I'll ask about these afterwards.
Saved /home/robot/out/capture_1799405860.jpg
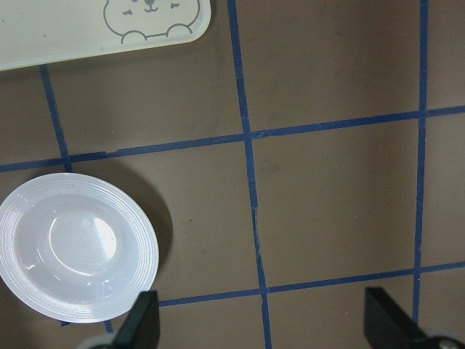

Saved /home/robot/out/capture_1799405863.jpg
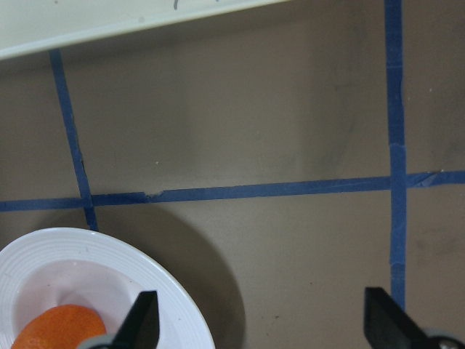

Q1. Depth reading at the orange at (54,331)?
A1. 270 mm

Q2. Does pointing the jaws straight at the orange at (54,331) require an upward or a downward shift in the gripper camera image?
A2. down

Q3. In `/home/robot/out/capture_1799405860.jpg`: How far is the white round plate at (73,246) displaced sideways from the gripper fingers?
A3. left: 242 mm

